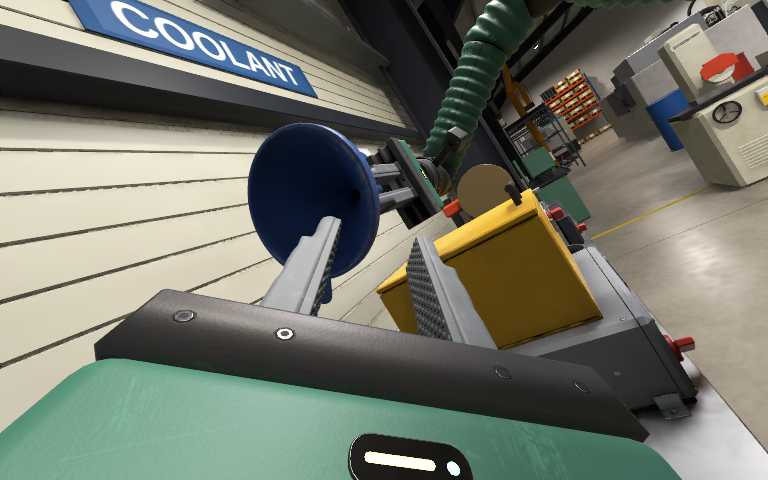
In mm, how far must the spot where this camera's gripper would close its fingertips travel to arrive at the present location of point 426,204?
212

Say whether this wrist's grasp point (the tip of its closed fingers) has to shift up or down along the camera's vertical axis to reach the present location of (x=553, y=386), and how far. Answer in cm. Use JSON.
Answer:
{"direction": "down", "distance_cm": 3.1}

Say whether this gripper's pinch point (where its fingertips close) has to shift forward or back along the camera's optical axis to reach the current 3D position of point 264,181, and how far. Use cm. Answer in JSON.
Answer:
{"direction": "forward", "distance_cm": 6.3}

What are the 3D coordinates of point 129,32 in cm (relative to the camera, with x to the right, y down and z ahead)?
(-80.4, -65.5, 96.4)

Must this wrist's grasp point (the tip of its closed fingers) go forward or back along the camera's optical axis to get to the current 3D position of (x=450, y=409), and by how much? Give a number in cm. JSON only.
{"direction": "back", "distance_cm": 12.5}

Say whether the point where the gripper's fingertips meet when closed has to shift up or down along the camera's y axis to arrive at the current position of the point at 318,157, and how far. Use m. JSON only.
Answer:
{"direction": "up", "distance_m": 0.070}

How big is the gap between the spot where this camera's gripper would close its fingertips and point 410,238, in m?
1.73

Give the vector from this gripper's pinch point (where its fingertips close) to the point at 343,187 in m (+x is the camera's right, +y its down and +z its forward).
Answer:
(-0.032, -0.052, 0.098)

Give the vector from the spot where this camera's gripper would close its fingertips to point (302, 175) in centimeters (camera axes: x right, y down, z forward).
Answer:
(-6.4, -5.8, 7.4)

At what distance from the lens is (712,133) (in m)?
2.69

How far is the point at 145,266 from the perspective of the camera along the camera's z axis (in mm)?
694

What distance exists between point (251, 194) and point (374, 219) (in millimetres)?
111

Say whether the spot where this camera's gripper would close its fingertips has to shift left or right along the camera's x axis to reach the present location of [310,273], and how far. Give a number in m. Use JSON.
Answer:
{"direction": "left", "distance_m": 0.021}

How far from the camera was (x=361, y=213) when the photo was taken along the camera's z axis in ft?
0.86

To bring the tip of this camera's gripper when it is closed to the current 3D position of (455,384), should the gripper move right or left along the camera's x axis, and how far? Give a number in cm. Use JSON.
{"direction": "right", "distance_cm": 2.1}

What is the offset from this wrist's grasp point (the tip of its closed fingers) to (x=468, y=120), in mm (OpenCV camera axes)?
(139, -191, 295)

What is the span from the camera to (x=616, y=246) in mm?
3085

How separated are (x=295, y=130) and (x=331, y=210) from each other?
8.3cm

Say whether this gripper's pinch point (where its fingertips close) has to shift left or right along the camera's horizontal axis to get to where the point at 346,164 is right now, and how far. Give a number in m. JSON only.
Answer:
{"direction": "left", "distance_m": 0.024}

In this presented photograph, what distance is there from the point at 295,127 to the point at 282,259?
0.340 ft
